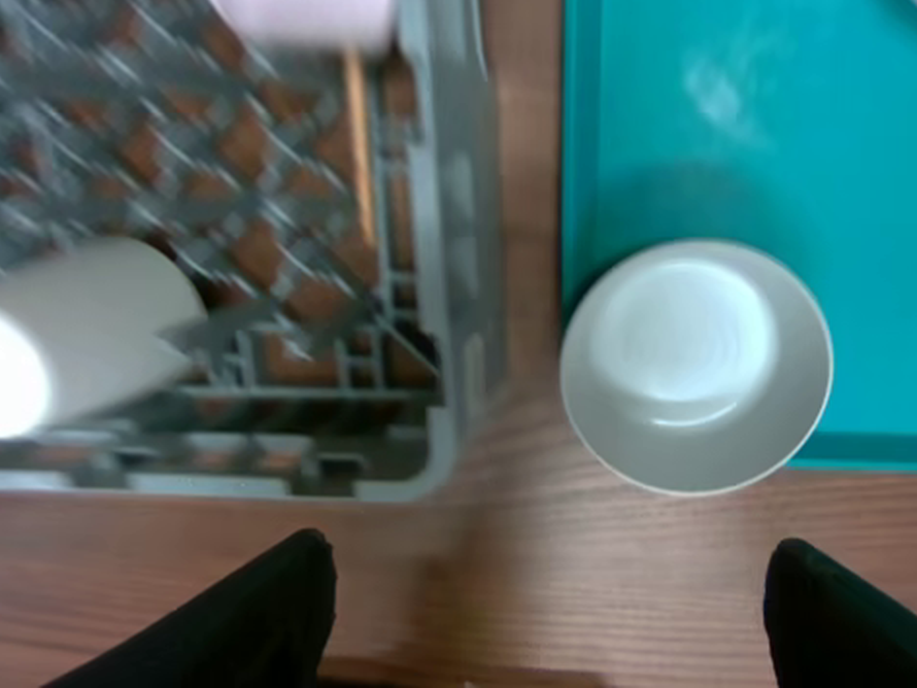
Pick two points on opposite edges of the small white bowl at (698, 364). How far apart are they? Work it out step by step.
Physical size ≈ 12.0 cm
Edge pixels: (560, 368), (832, 368)
Size in pixels = 832 - 560 = 272 px
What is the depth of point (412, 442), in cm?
28.4
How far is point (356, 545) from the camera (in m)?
0.38
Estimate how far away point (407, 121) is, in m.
0.30
